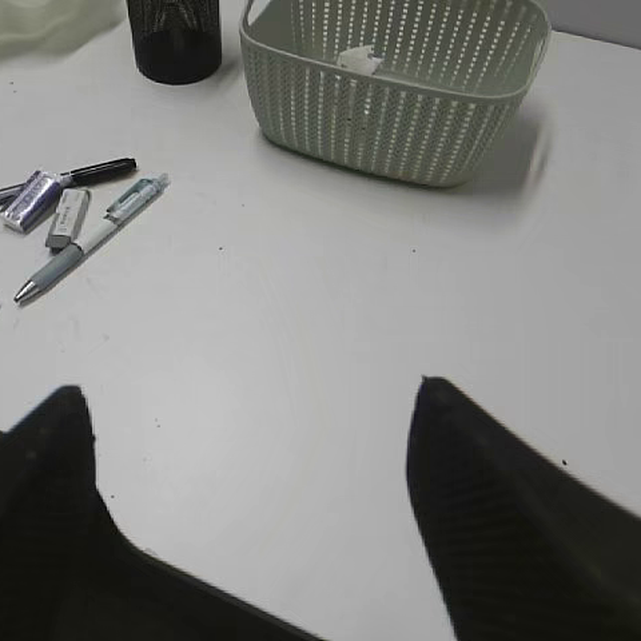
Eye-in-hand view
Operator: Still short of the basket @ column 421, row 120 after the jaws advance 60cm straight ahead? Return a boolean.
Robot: False
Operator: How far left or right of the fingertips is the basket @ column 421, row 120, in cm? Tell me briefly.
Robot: Best guess: 11.5cm to the right.
